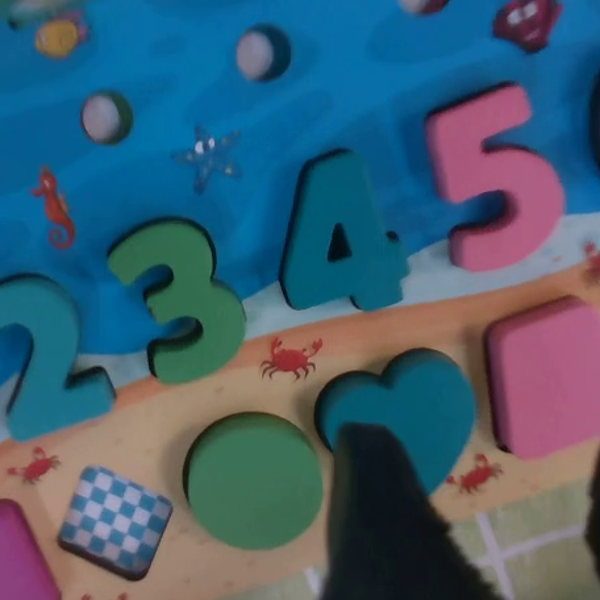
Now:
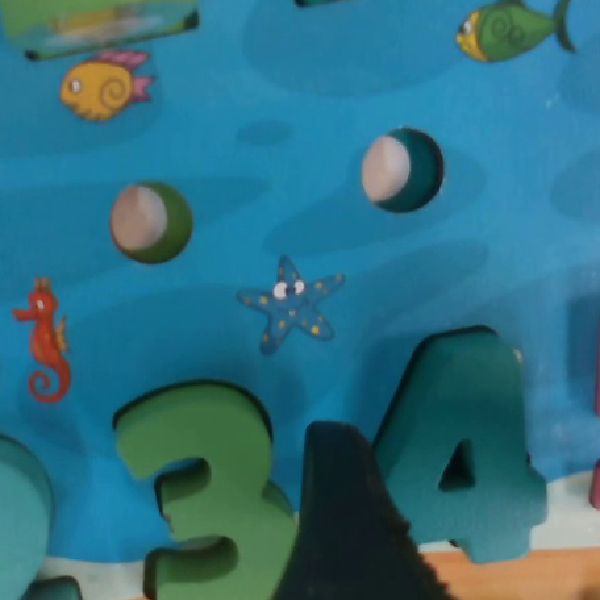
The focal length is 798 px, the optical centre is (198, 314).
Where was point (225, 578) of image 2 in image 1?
[196, 344]
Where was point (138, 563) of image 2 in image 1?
[143, 352]
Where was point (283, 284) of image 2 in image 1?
[200, 143]
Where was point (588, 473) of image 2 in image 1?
[444, 241]
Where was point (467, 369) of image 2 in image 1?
[330, 176]
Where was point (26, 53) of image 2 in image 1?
[9, 23]
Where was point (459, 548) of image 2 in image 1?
[358, 305]
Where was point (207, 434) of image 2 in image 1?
[166, 250]
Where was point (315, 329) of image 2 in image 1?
[228, 170]
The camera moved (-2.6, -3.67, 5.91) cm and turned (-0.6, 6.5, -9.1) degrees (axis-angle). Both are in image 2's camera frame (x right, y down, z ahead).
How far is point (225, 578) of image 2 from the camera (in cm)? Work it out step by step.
Match in image 1: (196, 344)
Lens distortion: small
Corrected for the turn = (196, 344) rotated by (0.6, -6.5, 9.1) degrees = (101, 328)
Disparity in y = 328 - 578 = -250 px
Pixels from centre = 328 - 314 = 14 px
Depth = (focal length · move down - pixels from centre · move ahead) / disparity = (798 · (-3.67) - 14 · 5.91) / (-250) = (-2928.66 - 82.74) / (-250) = -3011.4 / (-250) = 12.0 cm
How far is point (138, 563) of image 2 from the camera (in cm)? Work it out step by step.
Match in image 1: (143, 352)
Lens distortion: small
Corrected for the turn = (143, 352) rotated by (0.6, -6.5, 9.1) degrees = (47, 328)
Disparity in y = 328 - 563 = -235 px
Pixels from centre = 328 - 314 = 14 px
Depth = (focal length · move down - pixels from centre · move ahead) / disparity = (798 · (-3.67) - 14 · 5.91) / (-235) = (-2928.66 - 82.74) / (-235) = -3011.4 / (-235) = 12.8 cm
